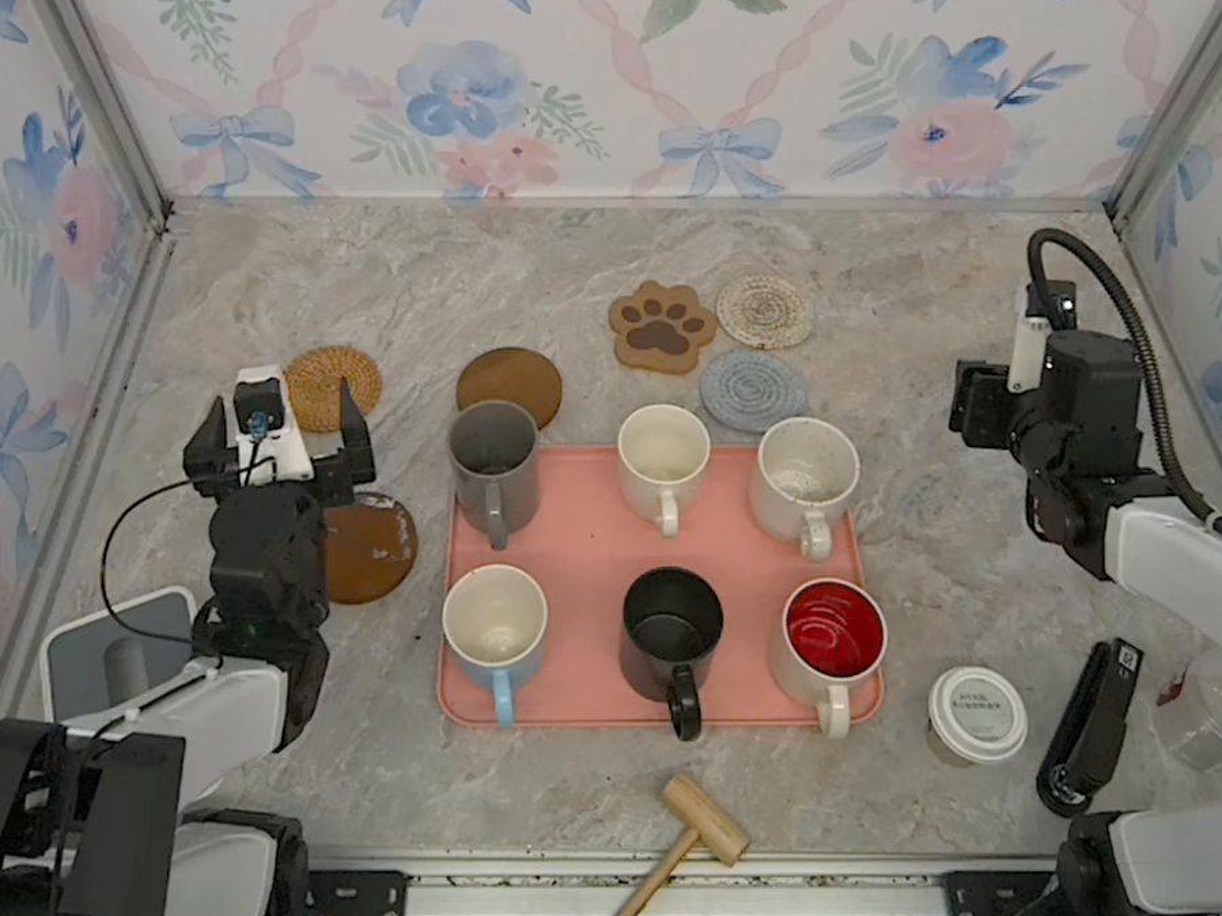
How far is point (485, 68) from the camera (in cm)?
112.3
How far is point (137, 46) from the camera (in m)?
1.099
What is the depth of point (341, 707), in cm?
86.0
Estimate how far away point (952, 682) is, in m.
0.797
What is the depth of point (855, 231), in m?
1.206
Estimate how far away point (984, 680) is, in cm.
79.9
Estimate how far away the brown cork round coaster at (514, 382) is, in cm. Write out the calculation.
Actual size ~ 10.8 cm
Endpoints: (464, 373), (564, 391)
Size in pixels = sqrt((564 - 464)**2 + (391 - 373)**2) = 102 px
Focal length ~ 1020 px
Distance from the camera = focal length * actual size / size in pixels = 1020 * 10.8 / 102 = 108.0 cm
